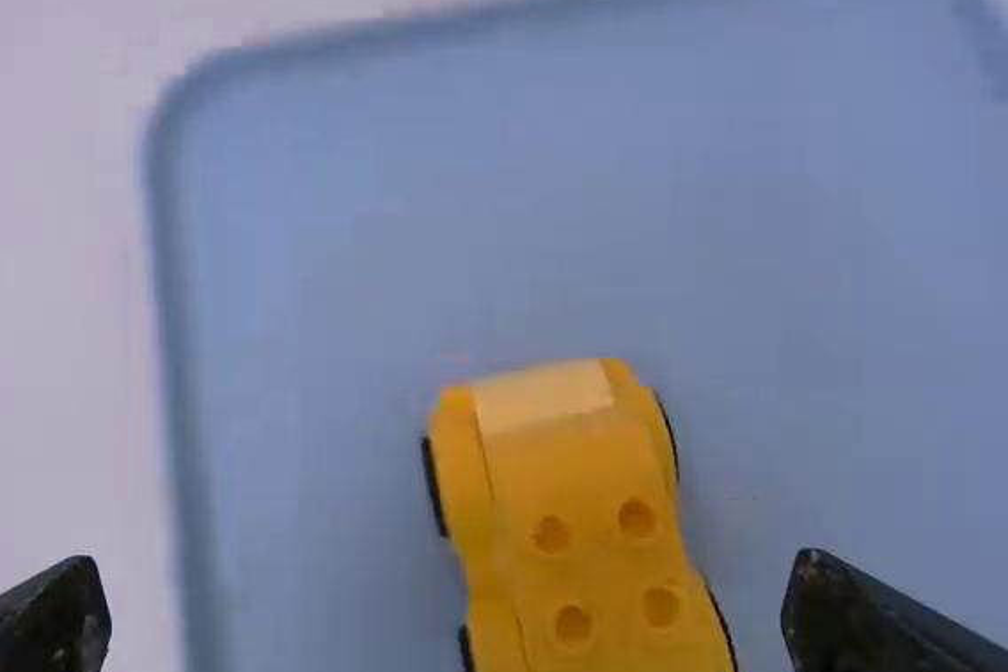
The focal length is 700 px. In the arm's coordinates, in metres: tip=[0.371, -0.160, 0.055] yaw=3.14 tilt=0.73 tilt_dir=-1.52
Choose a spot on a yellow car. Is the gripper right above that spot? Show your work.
Yellow car: pixel (595, 516)
Where the gripper would land: (463, 569)
Gap right in the picture ≈ 0.027 m
Gap up in the picture ≈ 0.011 m
Picture right, in the arm's axes = (cos(yaw), sin(yaw)) = (cos(3.14), sin(3.14)) = (-1.000, 0.002)
Picture up, in the arm's axes = (-sin(yaw), cos(yaw)) = (-0.002, -1.000)
Move = gap right · picture right + gap up · picture up = 0.027 · (-1.000, 0.002) + 0.011 · (-0.002, -1.000) = (-0.027, -0.011) m
Target = tip + move = (0.371, -0.160) + (-0.027, -0.011) = (0.344, -0.171) m
Length of the move = √((-0.027)² + (-0.011)²) = 0.029 m
Lined up (within 0.02 m)? 0.029 ≥ 0.02, so no
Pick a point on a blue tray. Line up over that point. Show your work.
Blue tray: pixel (299, 275)
Where the gripper would land: (463, 569)
Gap right in the picture ≈ -0.048 m
Gap up in the picture ≈ 0.083 m
Picture right, in the arm's axes = (cos(yaw), sin(yaw)) = (cos(3.14), sin(3.14)) = (-1.000, 0.002)
Picture up, in the arm's axes = (-sin(yaw), cos(yaw)) = (-0.002, -1.000)
Move = gap right · picture right + gap up · picture up = -0.048 · (-1.000, 0.002) + 0.083 · (-0.002, -1.000) = (0.048, -0.083) m
Target = tip + move = (0.371, -0.160) + (0.048, -0.083) = (0.419, -0.243) m
Length of the move = √(0.048² + (-0.083)²) = 0.096 m
Lined up to begin with (within 0.02 m)? 0.096 ≥ 0.02, so no
